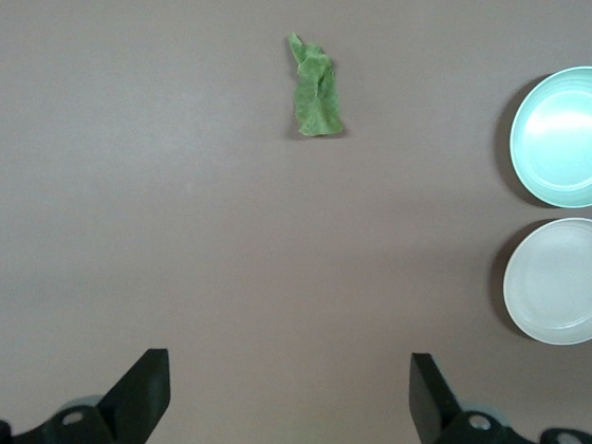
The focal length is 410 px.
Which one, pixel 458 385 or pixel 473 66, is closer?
pixel 473 66

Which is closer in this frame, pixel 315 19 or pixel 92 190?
pixel 315 19

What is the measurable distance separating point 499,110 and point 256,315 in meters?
0.48

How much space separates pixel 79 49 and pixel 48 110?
10.1cm

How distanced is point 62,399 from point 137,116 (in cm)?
47.1

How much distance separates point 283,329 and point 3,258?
0.45 metres

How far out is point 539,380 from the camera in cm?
64.1

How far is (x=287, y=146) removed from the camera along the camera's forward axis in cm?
60.5

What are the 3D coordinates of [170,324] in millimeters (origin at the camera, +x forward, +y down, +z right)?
(655, 160, -196)

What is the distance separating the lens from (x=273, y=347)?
0.65 meters

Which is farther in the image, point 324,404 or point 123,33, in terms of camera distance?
point 324,404

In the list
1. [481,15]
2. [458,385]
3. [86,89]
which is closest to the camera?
[481,15]

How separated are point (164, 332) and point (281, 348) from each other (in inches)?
7.36

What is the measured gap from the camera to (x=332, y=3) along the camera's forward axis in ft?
1.88

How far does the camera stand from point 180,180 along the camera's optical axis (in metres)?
0.62

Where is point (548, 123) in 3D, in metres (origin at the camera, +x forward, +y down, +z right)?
(0.576, -0.145, 0.369)

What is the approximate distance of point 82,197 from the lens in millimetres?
630

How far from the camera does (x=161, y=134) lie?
610 mm

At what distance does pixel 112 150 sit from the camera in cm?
61.7

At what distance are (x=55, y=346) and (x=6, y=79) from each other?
0.41 metres

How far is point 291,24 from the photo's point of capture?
57.9cm

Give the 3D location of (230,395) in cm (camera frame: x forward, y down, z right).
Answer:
(66.9, 28.1, -10.4)

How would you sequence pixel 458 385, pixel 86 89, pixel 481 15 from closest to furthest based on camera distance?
pixel 481 15
pixel 86 89
pixel 458 385
